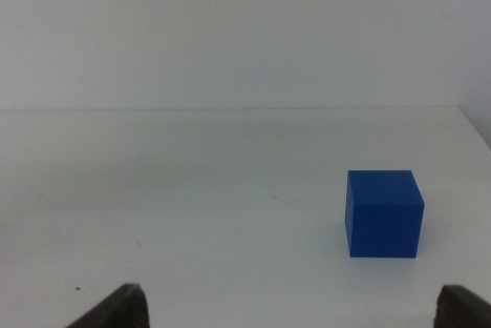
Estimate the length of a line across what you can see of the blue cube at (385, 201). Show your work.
Real span ≈ 6.9 cm
Opposite edges: (385, 170), (385, 257)
Apparent span = 257 − 170 = 87 px
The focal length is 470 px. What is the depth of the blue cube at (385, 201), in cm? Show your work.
Distance from the camera = focal length × real span / apparent span = 470 × 6.9 / 87 = 37.3 cm
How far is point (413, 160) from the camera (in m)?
0.51
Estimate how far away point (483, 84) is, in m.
0.61
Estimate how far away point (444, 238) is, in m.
0.40
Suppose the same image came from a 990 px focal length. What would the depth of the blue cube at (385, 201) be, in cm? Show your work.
Distance from the camera = focal length × real span / apparent span = 990 × 6.9 / 87 = 78.5 cm
